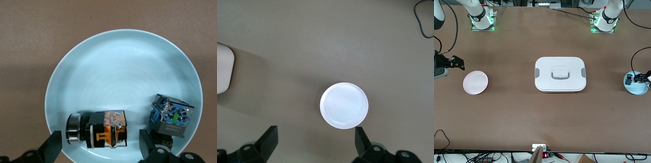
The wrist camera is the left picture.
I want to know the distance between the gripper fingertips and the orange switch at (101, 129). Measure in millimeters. 30 mm
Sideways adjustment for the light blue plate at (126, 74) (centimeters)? right 3.0 cm
